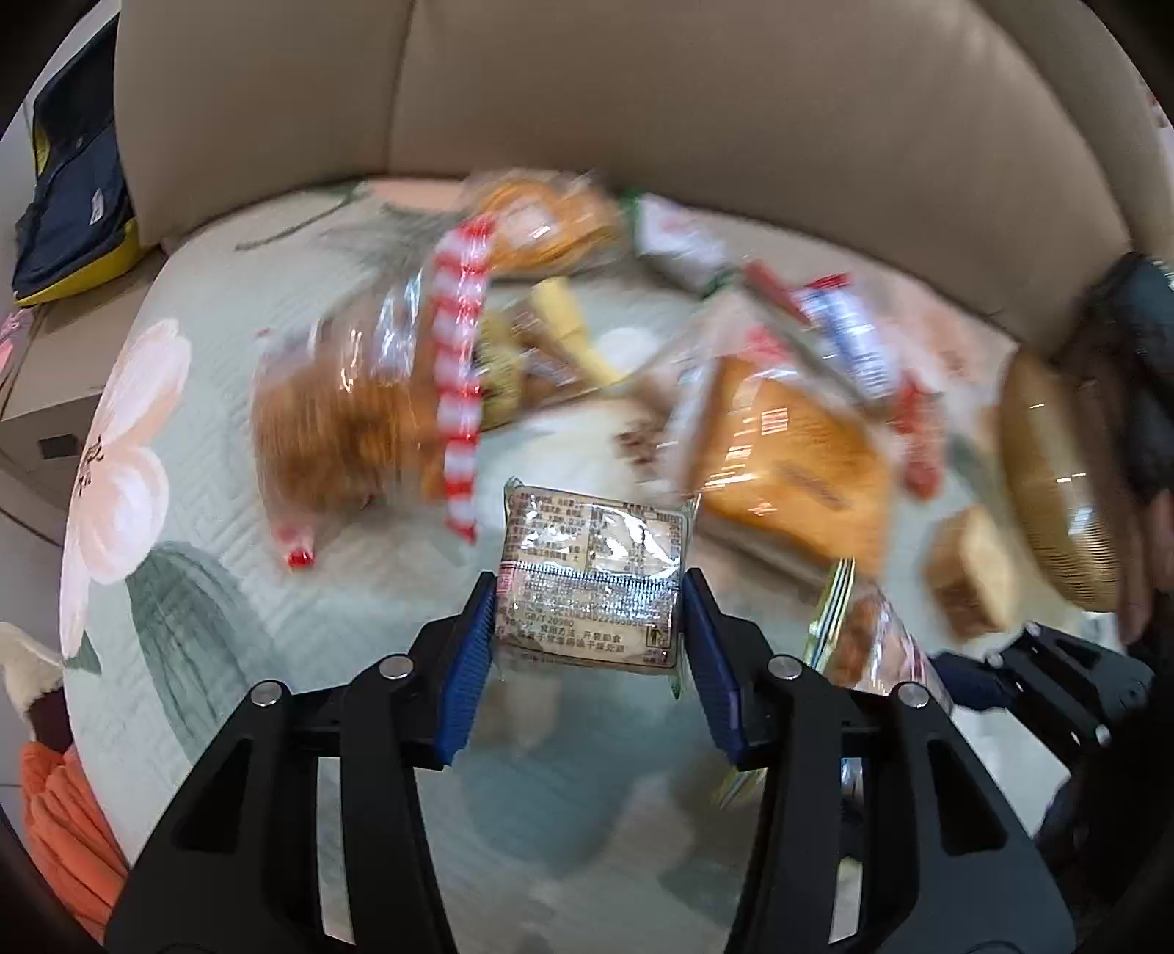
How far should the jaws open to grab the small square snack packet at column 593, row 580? 4.5 centimetres
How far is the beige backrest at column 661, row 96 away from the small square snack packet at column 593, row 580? 28.4 centimetres
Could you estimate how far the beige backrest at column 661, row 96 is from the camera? 20.7 centimetres
